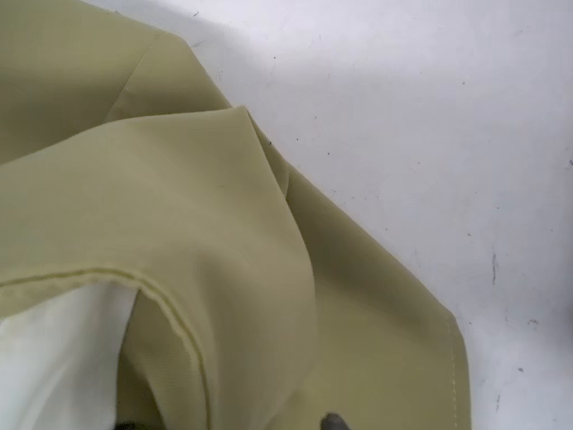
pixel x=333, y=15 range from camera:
234 mm.
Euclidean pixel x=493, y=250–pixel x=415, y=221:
37 mm.
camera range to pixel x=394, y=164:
215 mm.
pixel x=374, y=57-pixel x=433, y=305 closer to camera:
Pixel x=433, y=305.
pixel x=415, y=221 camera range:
209 mm.
